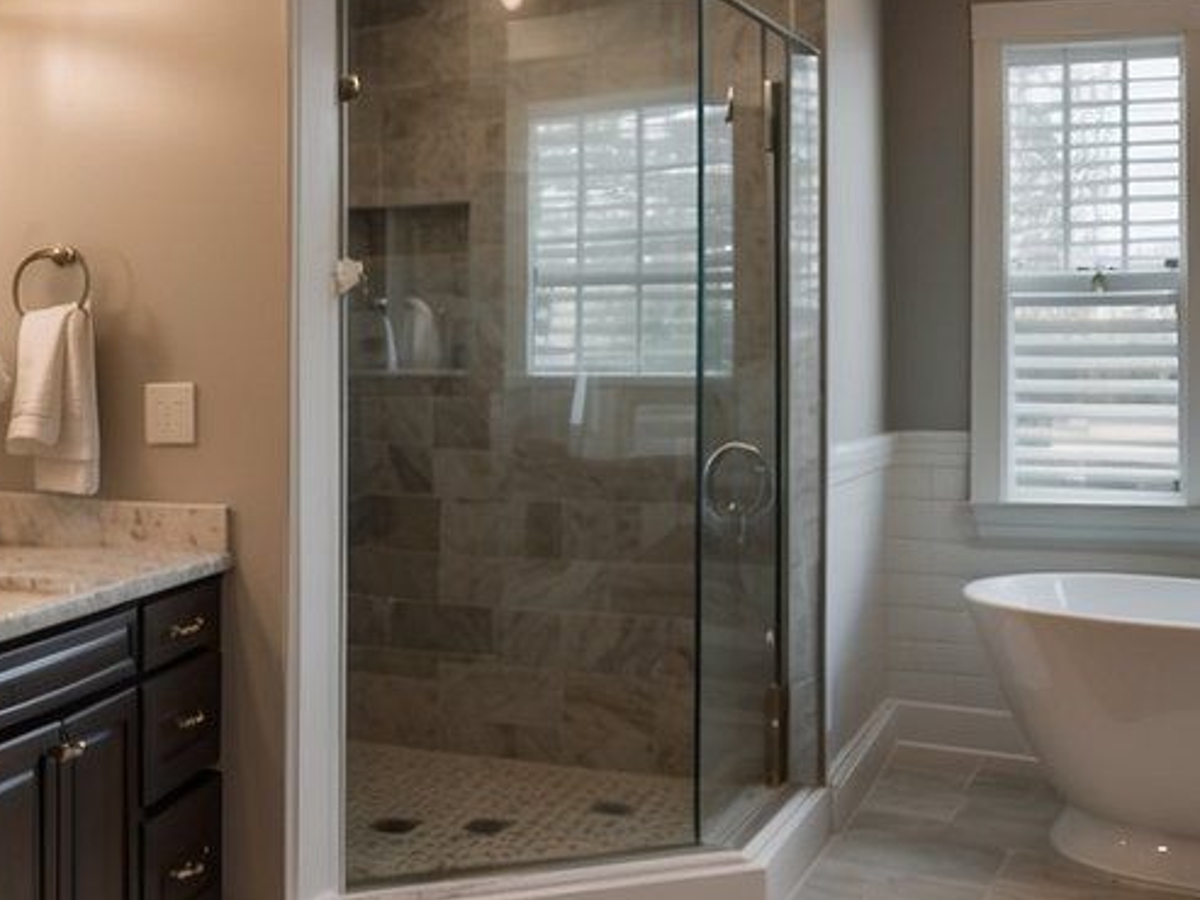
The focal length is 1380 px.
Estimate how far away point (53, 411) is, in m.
2.814
